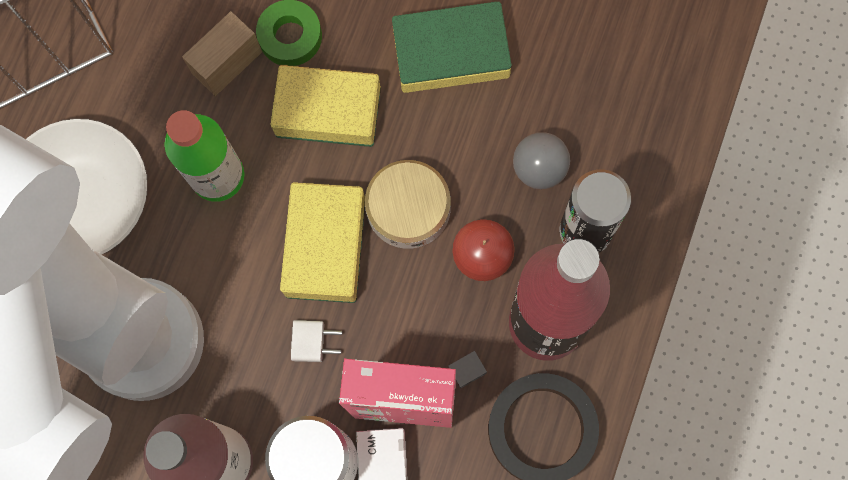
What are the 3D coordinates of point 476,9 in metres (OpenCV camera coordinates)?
(0.054, -0.237, 1.205)

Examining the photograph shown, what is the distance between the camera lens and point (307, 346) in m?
1.147

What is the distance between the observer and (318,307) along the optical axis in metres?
1.171

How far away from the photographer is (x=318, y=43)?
1223 millimetres

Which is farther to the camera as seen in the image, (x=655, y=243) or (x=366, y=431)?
(x=655, y=243)

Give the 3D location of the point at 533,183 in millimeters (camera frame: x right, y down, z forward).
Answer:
(108, -56, 1157)

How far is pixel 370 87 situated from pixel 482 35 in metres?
0.127

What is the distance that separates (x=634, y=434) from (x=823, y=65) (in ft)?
2.262

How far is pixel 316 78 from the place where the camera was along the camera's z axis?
46.68 inches

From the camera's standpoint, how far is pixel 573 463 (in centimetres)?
110.7

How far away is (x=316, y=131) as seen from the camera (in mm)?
1175

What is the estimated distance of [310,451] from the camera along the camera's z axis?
40.58 inches

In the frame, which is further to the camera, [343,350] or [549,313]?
[343,350]

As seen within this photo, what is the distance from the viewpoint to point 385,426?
1143mm

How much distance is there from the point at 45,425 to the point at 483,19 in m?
0.613

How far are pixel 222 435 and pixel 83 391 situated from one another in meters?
0.221

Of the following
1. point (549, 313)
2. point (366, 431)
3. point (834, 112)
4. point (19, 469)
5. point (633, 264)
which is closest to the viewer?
point (19, 469)
